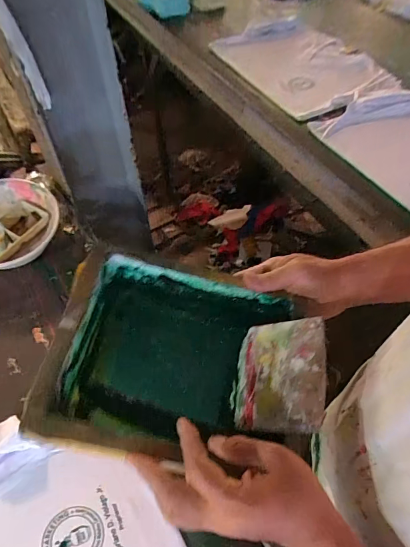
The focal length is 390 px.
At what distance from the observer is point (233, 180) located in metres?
2.141

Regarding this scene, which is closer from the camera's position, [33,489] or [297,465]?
[297,465]

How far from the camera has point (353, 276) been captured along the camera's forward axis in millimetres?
464

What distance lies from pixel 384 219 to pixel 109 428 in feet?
2.327

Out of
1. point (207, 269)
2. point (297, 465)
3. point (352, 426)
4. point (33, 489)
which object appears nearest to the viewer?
point (297, 465)

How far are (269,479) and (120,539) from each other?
9.69 inches

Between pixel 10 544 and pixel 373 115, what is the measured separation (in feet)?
3.846

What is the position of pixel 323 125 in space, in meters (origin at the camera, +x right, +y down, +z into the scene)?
(0.299, -0.344, 1.059)

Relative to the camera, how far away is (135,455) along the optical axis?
32.5 cm

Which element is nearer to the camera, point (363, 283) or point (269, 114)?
point (363, 283)

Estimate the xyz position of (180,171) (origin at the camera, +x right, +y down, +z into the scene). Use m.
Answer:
(-0.132, -0.530, 2.380)

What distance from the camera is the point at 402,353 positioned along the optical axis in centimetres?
34.8

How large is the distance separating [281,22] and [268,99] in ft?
1.484

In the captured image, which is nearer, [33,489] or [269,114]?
[33,489]

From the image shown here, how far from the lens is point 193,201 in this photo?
2.099m

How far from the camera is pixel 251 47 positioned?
134.8 centimetres

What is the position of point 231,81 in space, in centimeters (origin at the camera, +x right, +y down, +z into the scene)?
(7.5, -49.0, 119.1)

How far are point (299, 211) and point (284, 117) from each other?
0.914 m

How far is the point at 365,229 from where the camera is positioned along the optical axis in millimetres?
829

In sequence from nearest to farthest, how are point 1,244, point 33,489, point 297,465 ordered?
point 297,465, point 33,489, point 1,244

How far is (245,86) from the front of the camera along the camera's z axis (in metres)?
1.179

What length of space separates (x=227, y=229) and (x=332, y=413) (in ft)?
5.213

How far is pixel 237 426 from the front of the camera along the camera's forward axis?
1.216 feet
